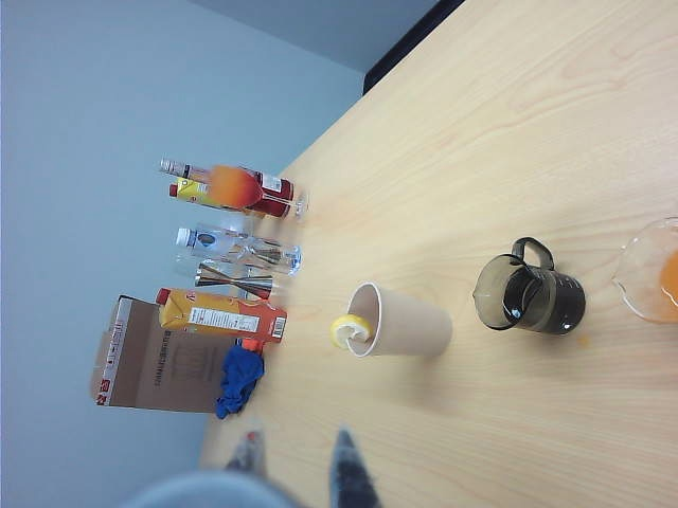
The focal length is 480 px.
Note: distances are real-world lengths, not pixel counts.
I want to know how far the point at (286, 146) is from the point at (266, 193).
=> Close to 1.40m.
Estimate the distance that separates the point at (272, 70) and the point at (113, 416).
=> About 1.75m.
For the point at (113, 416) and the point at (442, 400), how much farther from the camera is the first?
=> 1.25m farther.
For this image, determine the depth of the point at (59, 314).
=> Close to 1.72m.
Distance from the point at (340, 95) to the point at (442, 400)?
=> I'd say 2.42m.
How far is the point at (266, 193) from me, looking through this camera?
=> Roughly 1.07m.
